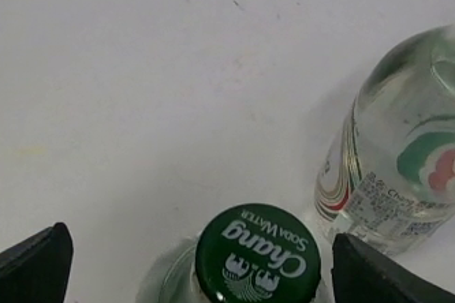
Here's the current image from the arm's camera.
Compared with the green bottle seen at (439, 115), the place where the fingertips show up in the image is lower.
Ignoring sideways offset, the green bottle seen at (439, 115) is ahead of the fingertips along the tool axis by 2.1 in.
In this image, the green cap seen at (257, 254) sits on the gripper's right.
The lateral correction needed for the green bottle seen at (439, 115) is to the right.
